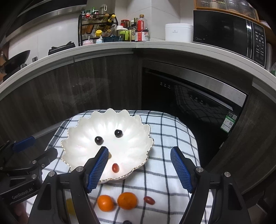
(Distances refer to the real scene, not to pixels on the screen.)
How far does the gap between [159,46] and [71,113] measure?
1.983 feet

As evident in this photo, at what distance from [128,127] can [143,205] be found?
269 millimetres

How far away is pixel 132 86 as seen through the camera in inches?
28.28

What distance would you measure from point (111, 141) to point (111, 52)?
0.48 metres

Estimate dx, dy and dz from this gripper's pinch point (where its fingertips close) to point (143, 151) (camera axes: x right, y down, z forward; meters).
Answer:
(0.010, 0.059, 0.166)

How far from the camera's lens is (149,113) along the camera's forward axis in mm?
492

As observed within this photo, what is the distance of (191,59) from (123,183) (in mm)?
505

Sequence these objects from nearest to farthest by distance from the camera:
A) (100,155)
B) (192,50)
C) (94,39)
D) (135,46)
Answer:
(100,155) → (192,50) → (135,46) → (94,39)

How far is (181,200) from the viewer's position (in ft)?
0.62

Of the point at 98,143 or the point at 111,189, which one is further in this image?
the point at 98,143

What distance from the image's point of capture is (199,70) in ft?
1.14

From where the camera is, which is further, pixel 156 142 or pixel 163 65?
pixel 163 65

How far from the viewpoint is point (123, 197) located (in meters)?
0.19

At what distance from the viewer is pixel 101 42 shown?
1.987ft

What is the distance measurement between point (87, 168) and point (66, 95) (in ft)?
1.83

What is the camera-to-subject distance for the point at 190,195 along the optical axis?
188 mm

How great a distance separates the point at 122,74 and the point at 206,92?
0.49 m

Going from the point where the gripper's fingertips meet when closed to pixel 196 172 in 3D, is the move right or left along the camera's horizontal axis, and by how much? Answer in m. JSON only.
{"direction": "right", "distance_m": 0.044}

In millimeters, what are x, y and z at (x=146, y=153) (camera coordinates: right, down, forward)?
(18, 90, 262)

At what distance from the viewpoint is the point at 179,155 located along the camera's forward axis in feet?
0.31

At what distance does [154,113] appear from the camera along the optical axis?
0.50m

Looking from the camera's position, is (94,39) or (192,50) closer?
(192,50)

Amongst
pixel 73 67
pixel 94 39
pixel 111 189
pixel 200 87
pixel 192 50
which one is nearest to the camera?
pixel 111 189

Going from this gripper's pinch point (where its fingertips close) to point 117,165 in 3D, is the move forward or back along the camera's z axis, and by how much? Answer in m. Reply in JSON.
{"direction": "forward", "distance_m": 0.141}

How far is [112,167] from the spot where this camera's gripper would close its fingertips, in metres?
0.18

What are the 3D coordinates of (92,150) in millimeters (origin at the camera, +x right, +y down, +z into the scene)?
(-159, 108, 323)

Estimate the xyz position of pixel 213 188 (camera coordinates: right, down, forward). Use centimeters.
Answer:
(5.7, 5.4, 5.3)
